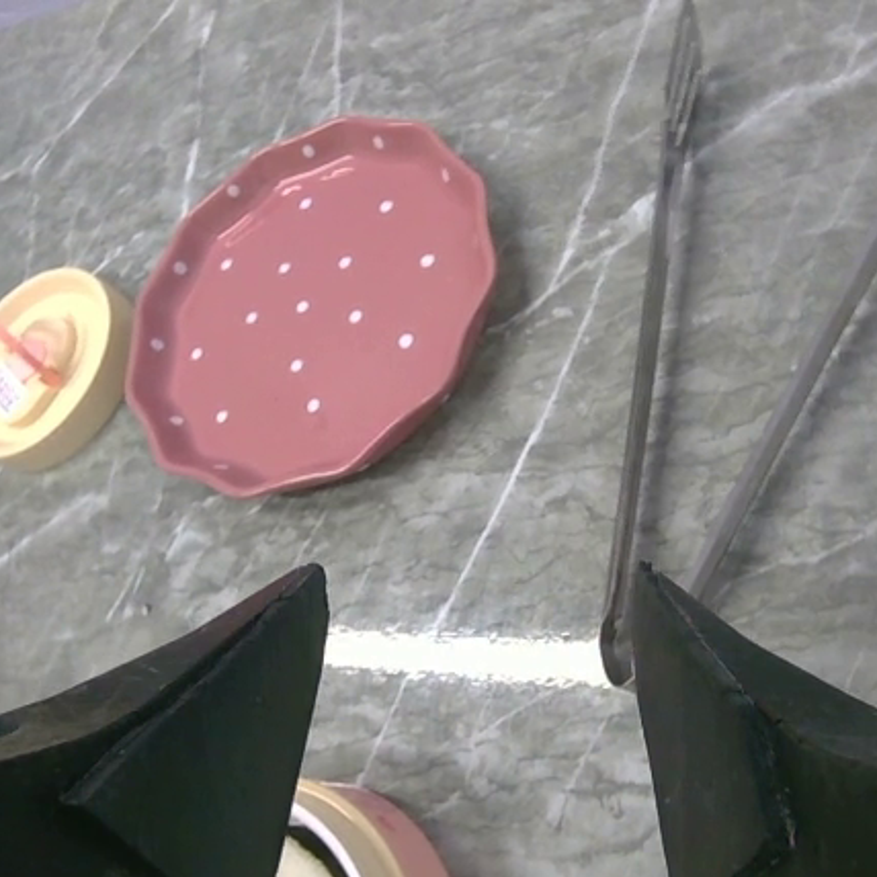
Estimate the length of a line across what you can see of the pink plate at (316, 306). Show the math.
Actual size ≈ 19.1 cm
Edges: (166, 469), (456, 156)
Size in the image = √((456 - 166)² + (469 - 156)²) = 427 px
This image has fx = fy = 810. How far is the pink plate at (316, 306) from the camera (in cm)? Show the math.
Depth = focal length × actual size / size in the image = 810 × 19.1 / 427 = 36.2 cm
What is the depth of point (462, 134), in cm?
39.6
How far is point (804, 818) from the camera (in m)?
0.064
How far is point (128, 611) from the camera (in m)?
0.372
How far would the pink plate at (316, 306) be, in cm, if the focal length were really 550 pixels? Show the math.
Depth = focal length × actual size / size in the image = 550 × 19.1 / 427 = 24.6 cm
